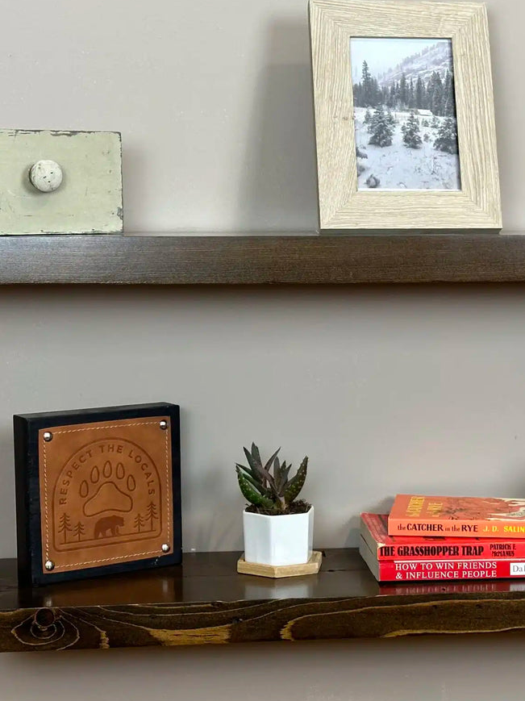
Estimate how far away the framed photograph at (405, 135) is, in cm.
128.6
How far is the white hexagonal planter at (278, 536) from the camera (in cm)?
129.8
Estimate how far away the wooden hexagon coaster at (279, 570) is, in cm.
130.3
